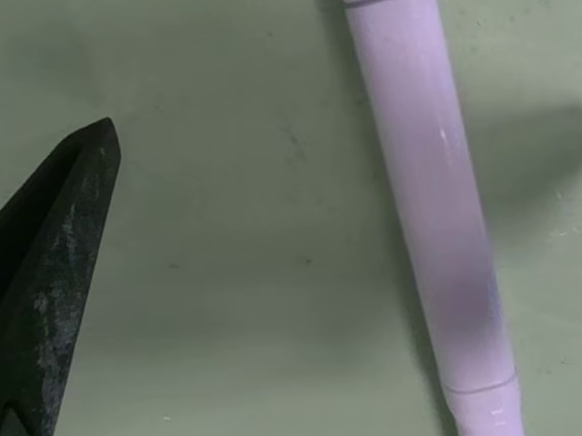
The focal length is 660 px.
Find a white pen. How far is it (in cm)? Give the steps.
Pixel: (425, 174)
Edge pixels: (384, 161), (466, 143)
Size in pixels = √((466 − 384)² + (161 − 143)²) = 84 px
True size ≈ 1.5 cm
Depth = focal length × true size ÷ size in pixels = 660 × 1.5 ÷ 84 = 11.8 cm
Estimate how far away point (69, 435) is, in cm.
14.9
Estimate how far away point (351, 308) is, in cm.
14.2
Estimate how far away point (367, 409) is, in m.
0.148
